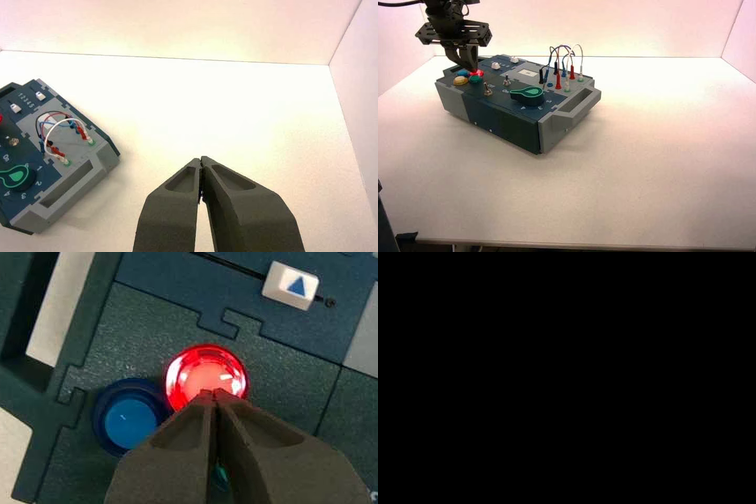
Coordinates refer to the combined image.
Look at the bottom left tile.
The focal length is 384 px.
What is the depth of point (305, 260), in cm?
15.3
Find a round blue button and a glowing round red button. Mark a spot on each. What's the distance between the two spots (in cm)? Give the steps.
Round blue button: pixel (130, 421), depth ≈ 14.6 cm
Glowing round red button: pixel (206, 376), depth ≈ 14.8 cm
Gap in the image plane ≈ 3.4 cm
Depth gap = 14.8 − 14.6 = 0.2 cm
Total distance = √(gap in the image plane² + depth gap²) = √(3.4² + 0.2²) = 3.4 cm
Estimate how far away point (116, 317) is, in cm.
15.2
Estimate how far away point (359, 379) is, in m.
0.157
